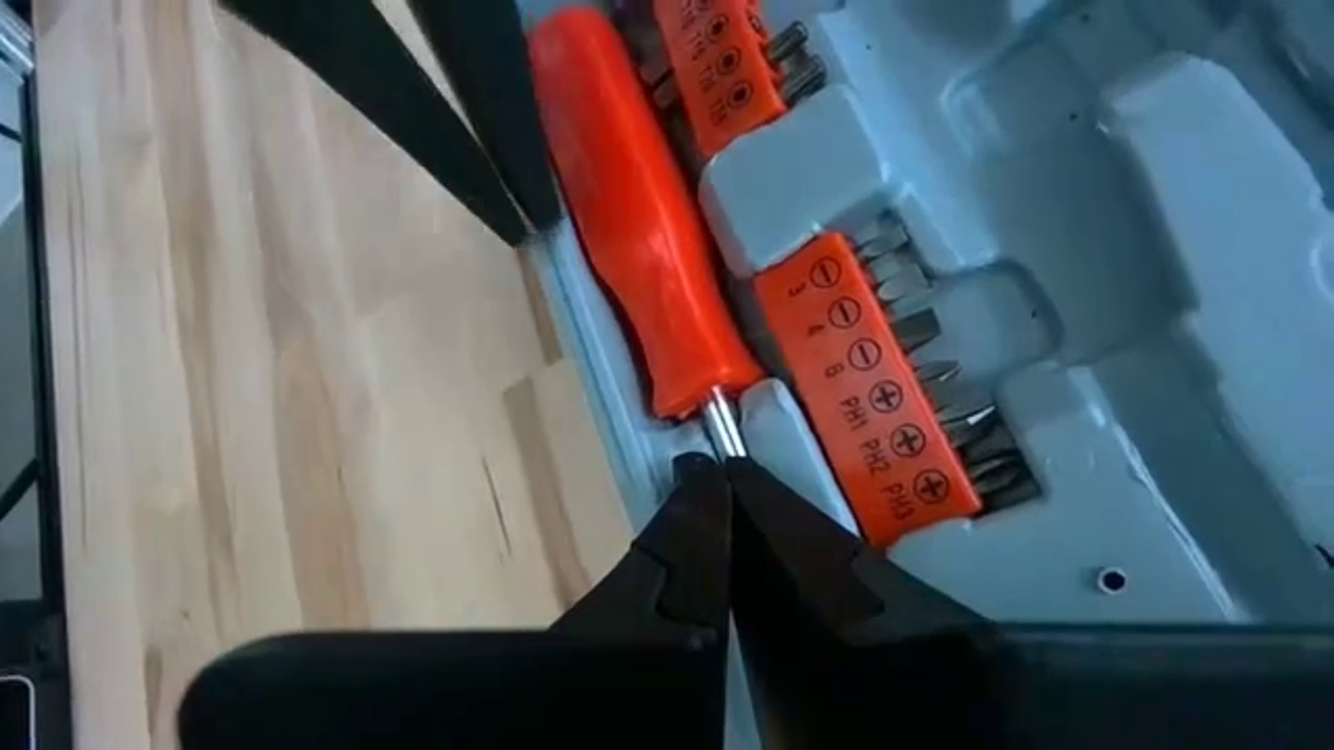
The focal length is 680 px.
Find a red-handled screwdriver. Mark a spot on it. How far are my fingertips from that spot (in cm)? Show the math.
Where the fingertips would meet: pixel (732, 492), depth ≈ 10.9 cm
Red-handled screwdriver: pixel (624, 230), depth ≈ 12.3 cm
Ahead = object depth − fingertip depth = 12.3 − 10.9 = 1.4 cm
Right of the fingertips ≈ -1.8 cm
Down from the fingertips ≈ -4.5 cm
Total distance = √(ahead² + right² + down²) = √(1.4² + (-1.8)² + (-4.5)²) = 5.0 cm
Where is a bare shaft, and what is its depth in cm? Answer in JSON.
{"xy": [715, 434], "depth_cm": 11.4}
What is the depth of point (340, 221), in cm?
20.1
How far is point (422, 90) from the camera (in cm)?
10.0
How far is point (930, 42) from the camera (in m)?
0.115
